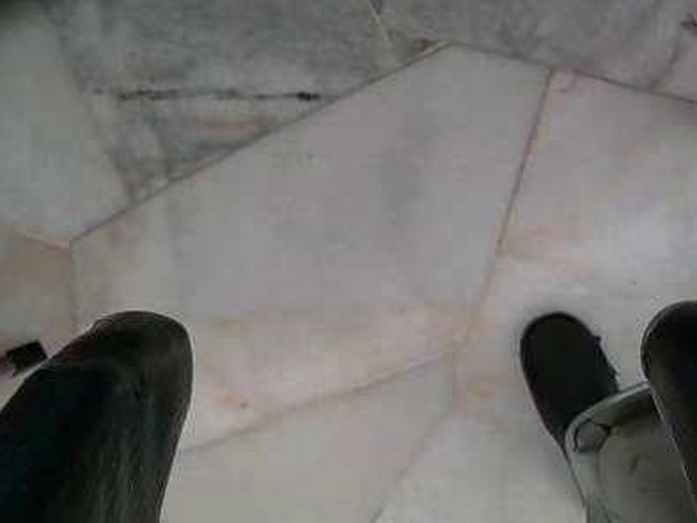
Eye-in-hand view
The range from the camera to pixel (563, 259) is 24.8 inches.
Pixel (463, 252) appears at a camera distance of 25.3 inches.
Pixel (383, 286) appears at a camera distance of 25.9 inches.
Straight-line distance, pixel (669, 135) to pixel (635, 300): 5.7 inches.
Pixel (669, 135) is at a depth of 24.2 inches.
